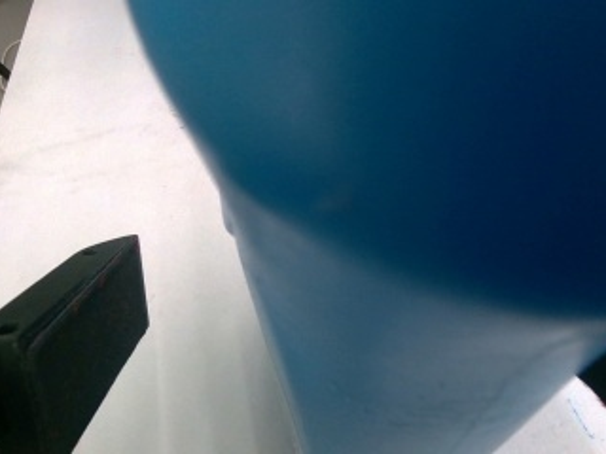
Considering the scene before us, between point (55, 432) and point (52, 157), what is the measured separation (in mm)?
228

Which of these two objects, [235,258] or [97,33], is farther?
[97,33]

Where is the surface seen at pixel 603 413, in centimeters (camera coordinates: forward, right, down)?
(15.4, 11.3, 7.0)

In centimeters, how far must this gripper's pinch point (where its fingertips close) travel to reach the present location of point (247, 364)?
8.0

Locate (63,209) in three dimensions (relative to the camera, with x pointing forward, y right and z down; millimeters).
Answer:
(222, -131, -10)

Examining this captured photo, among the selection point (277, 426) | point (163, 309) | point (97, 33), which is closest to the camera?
point (277, 426)

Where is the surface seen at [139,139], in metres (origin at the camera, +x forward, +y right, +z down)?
(0.253, -0.102, -0.055)

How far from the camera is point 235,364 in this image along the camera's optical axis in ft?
0.55

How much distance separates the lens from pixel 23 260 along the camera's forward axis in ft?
0.67

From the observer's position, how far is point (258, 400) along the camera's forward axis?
16.0 cm

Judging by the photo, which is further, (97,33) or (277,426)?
(97,33)

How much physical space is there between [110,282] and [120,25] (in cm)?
33.5

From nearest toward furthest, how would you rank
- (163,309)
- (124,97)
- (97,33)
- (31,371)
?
1. (31,371)
2. (163,309)
3. (124,97)
4. (97,33)

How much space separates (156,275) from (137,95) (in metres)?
0.15

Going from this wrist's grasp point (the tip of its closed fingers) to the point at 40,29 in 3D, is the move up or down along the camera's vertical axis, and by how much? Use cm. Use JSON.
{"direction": "up", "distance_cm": 17.3}

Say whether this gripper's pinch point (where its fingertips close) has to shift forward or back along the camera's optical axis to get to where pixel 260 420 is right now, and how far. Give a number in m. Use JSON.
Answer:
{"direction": "forward", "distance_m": 0.043}

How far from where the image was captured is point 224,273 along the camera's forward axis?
194 millimetres

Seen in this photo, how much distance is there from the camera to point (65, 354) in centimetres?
6.5

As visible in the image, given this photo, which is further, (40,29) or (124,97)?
(40,29)

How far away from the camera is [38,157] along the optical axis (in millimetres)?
246

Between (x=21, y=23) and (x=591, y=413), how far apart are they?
7.107 ft

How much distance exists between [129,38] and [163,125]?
118 mm

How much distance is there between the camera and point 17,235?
21.2 cm

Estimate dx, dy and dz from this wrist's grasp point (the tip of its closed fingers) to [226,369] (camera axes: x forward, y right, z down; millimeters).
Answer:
(55, -39, 50)

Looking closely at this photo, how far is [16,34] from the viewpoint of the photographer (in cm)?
161.5

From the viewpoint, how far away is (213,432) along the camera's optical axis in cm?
15.3
